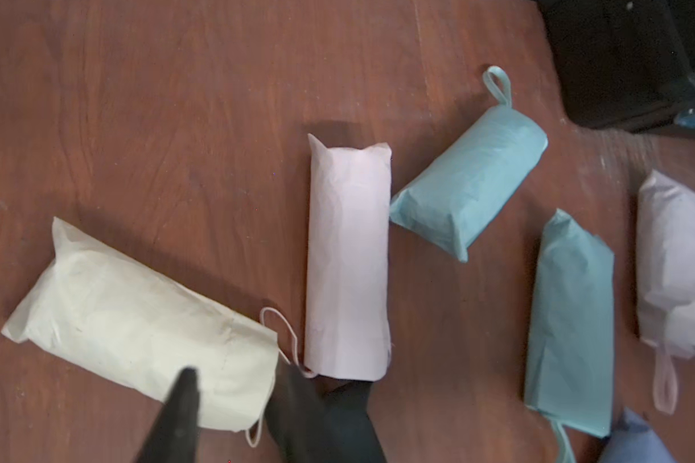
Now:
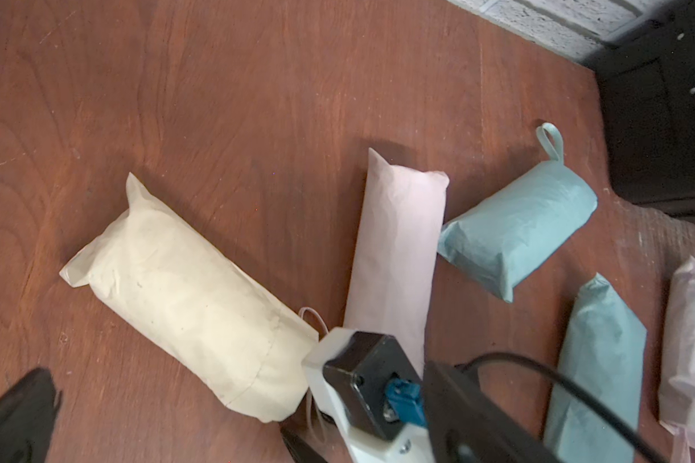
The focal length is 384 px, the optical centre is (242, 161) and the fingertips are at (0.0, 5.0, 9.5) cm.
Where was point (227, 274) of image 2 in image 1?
[170, 298]
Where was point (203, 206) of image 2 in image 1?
[145, 229]
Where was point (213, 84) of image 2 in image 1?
[138, 102]
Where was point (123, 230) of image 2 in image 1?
[53, 278]
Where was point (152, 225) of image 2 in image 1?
[83, 267]
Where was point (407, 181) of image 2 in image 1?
[347, 162]
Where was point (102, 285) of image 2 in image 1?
[41, 337]
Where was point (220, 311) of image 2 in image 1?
[167, 337]
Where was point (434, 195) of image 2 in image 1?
[376, 170]
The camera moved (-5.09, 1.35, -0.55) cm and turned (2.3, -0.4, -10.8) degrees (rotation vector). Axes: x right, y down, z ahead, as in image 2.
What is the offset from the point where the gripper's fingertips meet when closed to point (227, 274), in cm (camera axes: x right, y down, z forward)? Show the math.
Match in image 1: (170, 298)
Lens distortion: small
Without the rotation = (170, 298) rotated by (-2.3, 0.4, 10.8) degrees = (146, 299)
Shift in x = 146 - 227 = -81 px
Pixels from centre = 146 - 242 = -96 px
Depth = (focal length · move right - pixels from centre · move ahead) / shift = (384 · (-5.09) - (-96) · (-0.55)) / (-81) = (-1954.56 - 52.8) / (-81) = -2007.36 / (-81) = 24.8 cm
Right of the camera ≈ -1.0 cm
Down from the camera ≈ 6.8 cm
Offset = (right, down, depth) - fingertips = (-1.0, 6.8, 24.8) - (0.0, 5.0, 9.5) = (-1.0, 1.8, 15.3) cm
Between the fingers? no
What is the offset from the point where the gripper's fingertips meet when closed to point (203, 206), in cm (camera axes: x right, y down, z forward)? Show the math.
Match in image 1: (145, 229)
Lens distortion: small
Without the rotation = (145, 229) rotated by (-2.3, 0.4, 10.8) degrees = (135, 225)
Shift in x = 135 - 203 = -68 px
Pixels from centre = 135 - 242 = -107 px
Depth = (focal length · move right - pixels from centre · move ahead) / shift = (384 · (-5.09) - (-107) · (-0.55)) / (-68) = (-1954.56 - 58.85) / (-68) = -2013.41 / (-68) = 29.6 cm
Right of the camera ≈ -3.1 cm
Down from the camera ≈ 3.2 cm
Offset = (right, down, depth) - fingertips = (-3.1, 3.2, 29.6) - (0.0, 5.0, 9.5) = (-3.1, -1.8, 20.1) cm
Between the fingers? no
